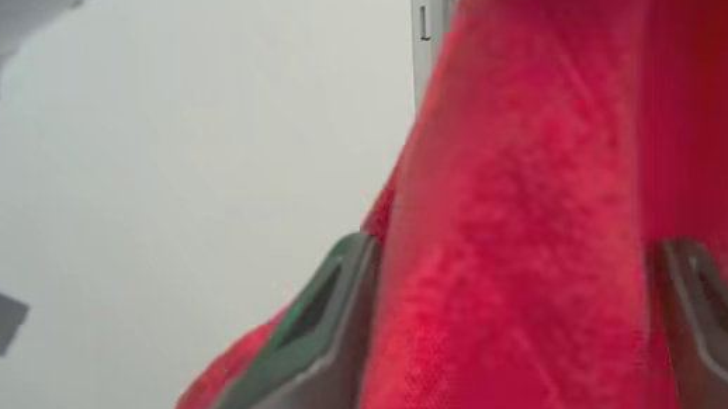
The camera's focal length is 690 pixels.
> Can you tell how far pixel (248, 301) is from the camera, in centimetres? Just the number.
70.4
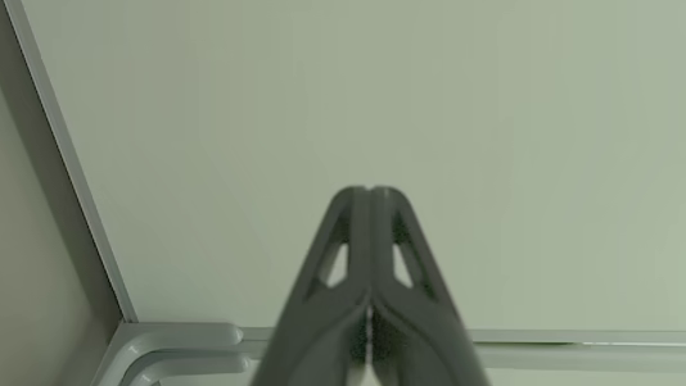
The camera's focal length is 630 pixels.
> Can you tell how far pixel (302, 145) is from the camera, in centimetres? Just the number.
74.8
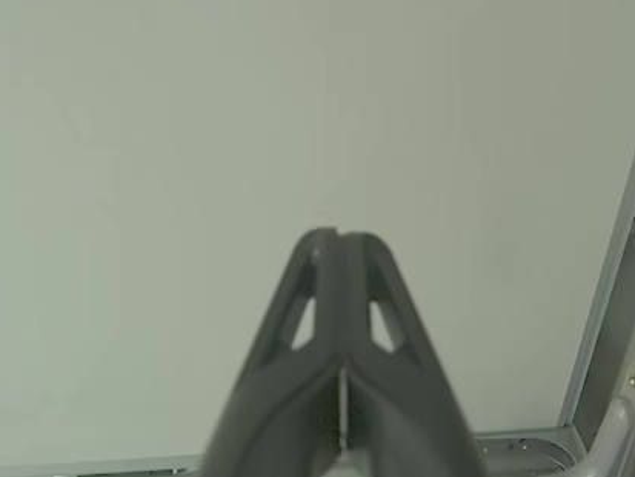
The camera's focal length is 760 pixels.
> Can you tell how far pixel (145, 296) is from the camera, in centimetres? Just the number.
84.7
